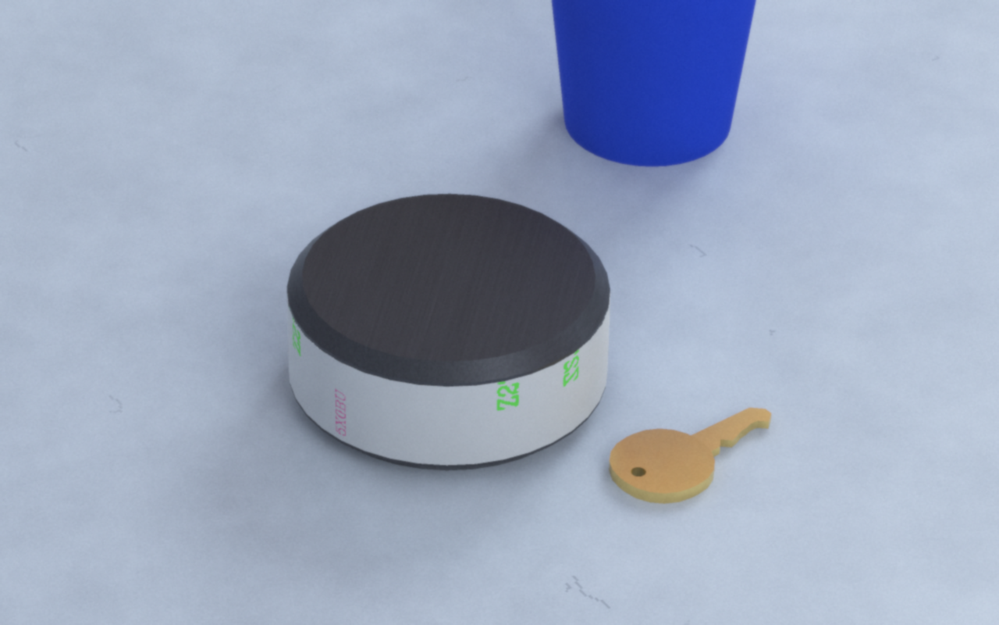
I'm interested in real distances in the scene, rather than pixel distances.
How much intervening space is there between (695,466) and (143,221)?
19.0 centimetres

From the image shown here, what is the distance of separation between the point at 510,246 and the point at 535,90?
0.457ft

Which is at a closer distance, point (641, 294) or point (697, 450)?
point (697, 450)

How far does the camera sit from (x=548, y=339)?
92.9 centimetres

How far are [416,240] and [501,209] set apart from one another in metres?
0.027

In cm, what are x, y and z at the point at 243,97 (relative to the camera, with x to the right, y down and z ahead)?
(-7.7, -6.4, 108.8)

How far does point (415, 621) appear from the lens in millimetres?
892

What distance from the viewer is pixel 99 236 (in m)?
1.026

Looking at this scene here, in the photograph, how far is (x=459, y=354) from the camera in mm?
923

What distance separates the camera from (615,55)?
3.397 feet

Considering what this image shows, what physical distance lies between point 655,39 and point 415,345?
0.488 feet

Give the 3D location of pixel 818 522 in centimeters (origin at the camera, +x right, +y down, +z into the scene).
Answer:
(8.1, 5.3, 92.6)

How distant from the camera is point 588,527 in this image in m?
0.923

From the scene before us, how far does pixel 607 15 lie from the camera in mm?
1027

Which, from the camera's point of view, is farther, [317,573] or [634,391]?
[634,391]

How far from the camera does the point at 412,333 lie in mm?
930

